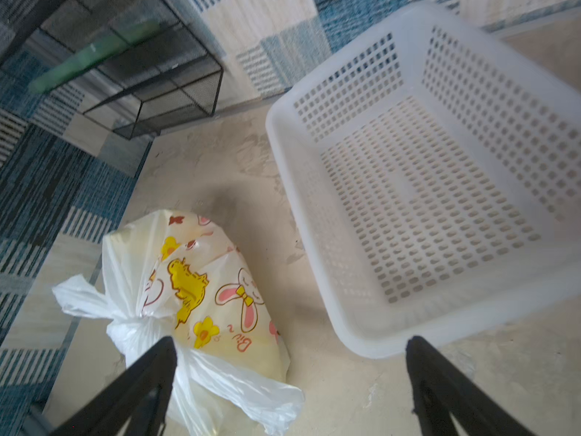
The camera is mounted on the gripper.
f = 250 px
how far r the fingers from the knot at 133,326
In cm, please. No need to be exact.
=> 23
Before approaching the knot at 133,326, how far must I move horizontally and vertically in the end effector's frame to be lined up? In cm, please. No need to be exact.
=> left: 16 and down: 12
